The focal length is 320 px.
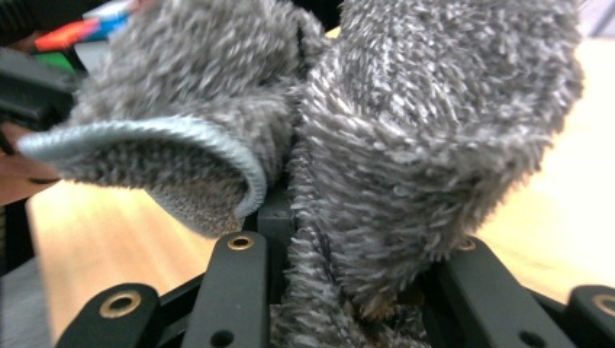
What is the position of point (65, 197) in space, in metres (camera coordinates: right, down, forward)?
(-0.284, 0.027, 0.369)

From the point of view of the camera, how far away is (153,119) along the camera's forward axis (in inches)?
3.22

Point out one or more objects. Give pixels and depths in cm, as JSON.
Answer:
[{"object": "grey fluffy cloth", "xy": [405, 145], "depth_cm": 5.4}]

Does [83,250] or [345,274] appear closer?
[345,274]

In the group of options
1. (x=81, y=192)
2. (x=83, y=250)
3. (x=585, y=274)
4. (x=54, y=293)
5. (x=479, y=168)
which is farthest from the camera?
(x=81, y=192)

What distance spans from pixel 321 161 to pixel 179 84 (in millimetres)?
49

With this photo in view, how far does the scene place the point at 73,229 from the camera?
320 millimetres

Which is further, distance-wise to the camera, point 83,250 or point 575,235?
point 83,250

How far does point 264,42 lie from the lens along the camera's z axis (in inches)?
3.77

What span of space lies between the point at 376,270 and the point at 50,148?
3.27 inches

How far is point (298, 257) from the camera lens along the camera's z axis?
2.94 inches

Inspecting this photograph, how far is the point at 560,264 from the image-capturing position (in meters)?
0.189

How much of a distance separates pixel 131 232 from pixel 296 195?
276mm

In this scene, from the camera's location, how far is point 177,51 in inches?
3.35

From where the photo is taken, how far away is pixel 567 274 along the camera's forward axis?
18.4cm

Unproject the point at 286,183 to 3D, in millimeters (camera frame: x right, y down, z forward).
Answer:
(-5, 2, 87)

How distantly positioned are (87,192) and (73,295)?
0.502 ft

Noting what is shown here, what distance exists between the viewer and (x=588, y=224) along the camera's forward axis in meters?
0.204
